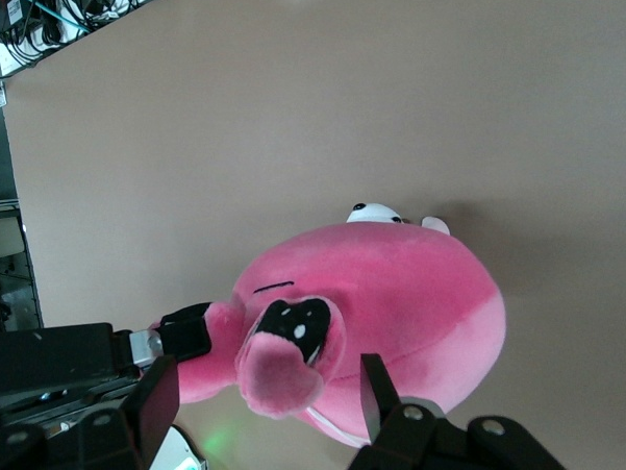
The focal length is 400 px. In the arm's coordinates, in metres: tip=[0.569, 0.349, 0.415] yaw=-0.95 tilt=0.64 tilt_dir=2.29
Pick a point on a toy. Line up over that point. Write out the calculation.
Toy: pixel (374, 282)
Where the gripper would land: (294, 351)
Gap right in the picture ≈ 0.014 m
Gap up in the picture ≈ 0.021 m
Picture right, in the arm's axes = (cos(yaw), sin(yaw)) = (cos(-0.95), sin(-0.95)) = (0.582, -0.813)
Picture up, in the arm's axes = (-sin(yaw), cos(yaw)) = (0.813, 0.582)
Move = gap right × picture right + gap up × picture up = 0.014 × (0.582, -0.813) + 0.021 × (0.813, 0.582) = (0.025, 0.001) m
Target = tip + move = (0.569, 0.349) + (0.025, 0.001) = (0.594, 0.350) m
Length of the move = √(0.025² + 0.001²) = 0.025 m
Lined up already (within 0.02 m)? 0.025 ≥ 0.02, so no
